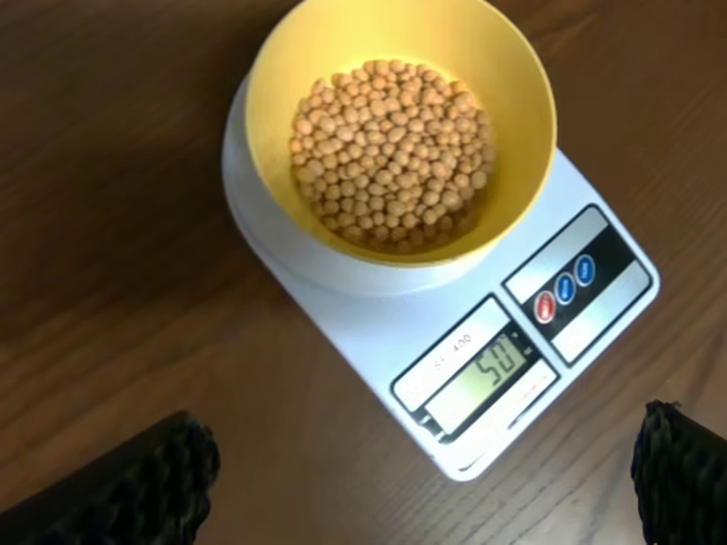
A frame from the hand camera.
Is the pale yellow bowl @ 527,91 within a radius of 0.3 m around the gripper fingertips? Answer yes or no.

Yes

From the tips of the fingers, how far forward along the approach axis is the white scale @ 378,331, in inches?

5.2 in ahead.

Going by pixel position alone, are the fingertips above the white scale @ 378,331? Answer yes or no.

No.

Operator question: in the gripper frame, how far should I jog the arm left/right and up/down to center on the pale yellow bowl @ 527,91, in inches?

The gripper should go 1.7 in right and 1.6 in up.

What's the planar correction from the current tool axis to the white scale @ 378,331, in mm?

Aligning the claw with the white scale @ 378,331 in the gripper's own frame takes 22 mm left and 64 mm down.

